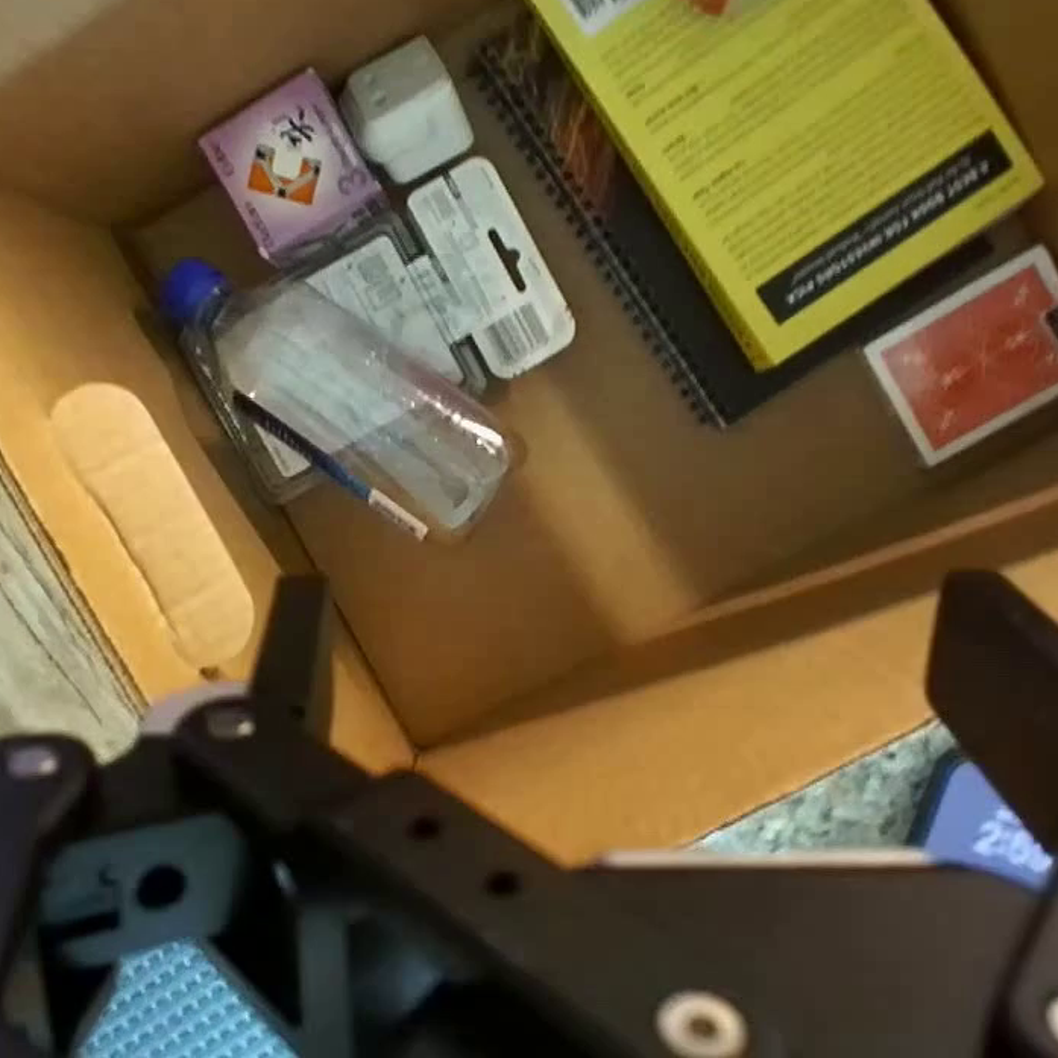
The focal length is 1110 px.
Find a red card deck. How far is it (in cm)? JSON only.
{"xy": [988, 352], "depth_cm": 51.9}
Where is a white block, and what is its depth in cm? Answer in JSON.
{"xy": [407, 111], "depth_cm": 49.4}
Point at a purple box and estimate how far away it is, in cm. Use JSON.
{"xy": [292, 163], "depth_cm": 49.5}
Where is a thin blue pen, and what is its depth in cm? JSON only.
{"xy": [328, 463], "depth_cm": 54.0}
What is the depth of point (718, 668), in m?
0.456
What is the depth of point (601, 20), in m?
0.499
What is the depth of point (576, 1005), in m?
0.071
